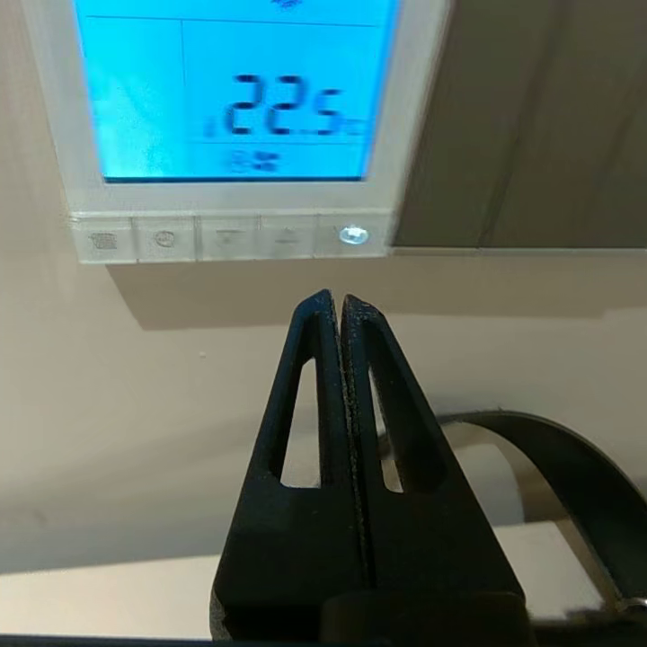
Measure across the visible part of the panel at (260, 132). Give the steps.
True size ~ 8.7 cm
Opposite edges: (51, 132), (420, 132)
Apparent size = 420 - 51 = 369 px
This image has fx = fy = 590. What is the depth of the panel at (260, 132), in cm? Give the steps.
Distance = focal length * true size / apparent size = 590 * 8.7 / 369 = 13.9 cm
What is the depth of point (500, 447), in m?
0.298
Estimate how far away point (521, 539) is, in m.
0.302
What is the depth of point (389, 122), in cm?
14.1
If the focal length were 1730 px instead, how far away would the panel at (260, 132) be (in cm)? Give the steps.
Distance = focal length * true size / apparent size = 1730 * 8.7 / 369 = 40.8 cm
